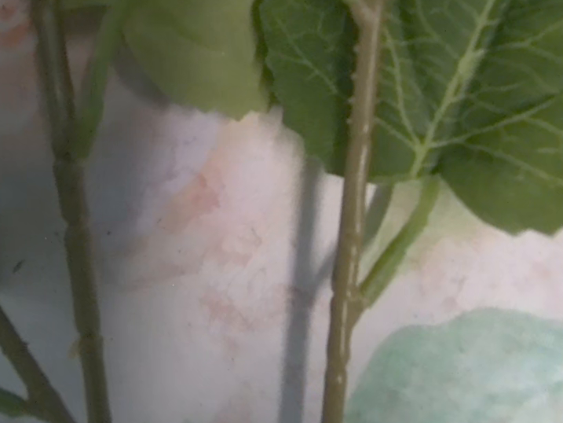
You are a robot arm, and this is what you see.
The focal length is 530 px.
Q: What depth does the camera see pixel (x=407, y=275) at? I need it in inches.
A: 3.9 in.
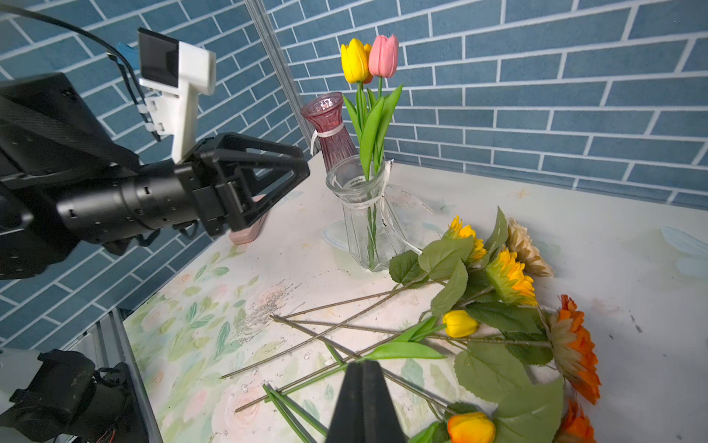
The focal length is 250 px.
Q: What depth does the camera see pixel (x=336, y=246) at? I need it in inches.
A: 21.5 in.
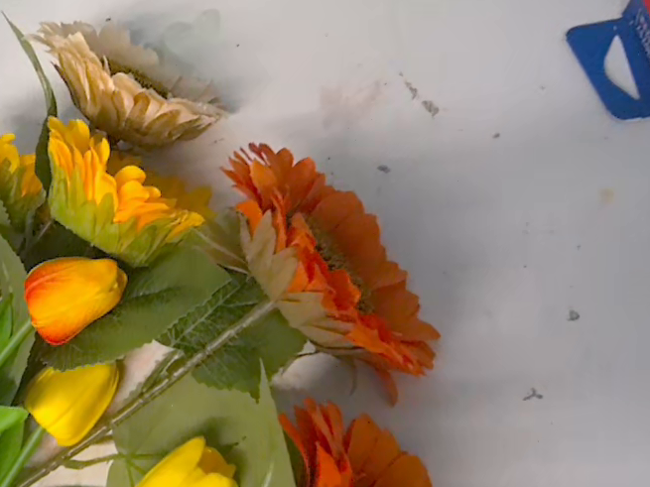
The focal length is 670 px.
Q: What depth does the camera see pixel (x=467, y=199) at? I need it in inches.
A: 12.3 in.
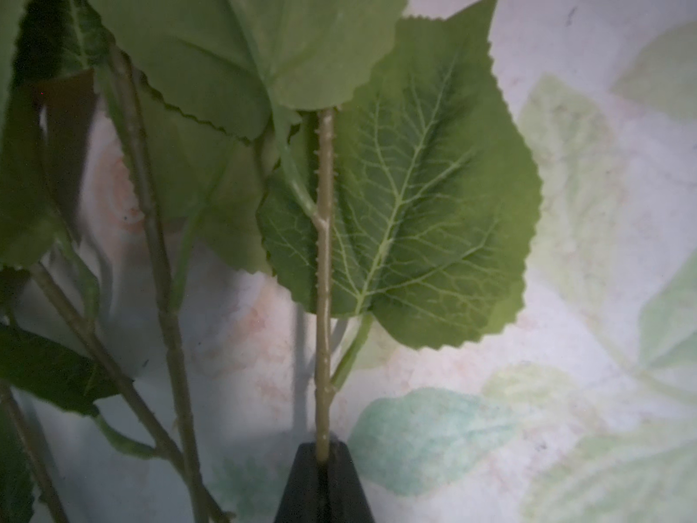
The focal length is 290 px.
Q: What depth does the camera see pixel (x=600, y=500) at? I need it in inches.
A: 3.4 in.
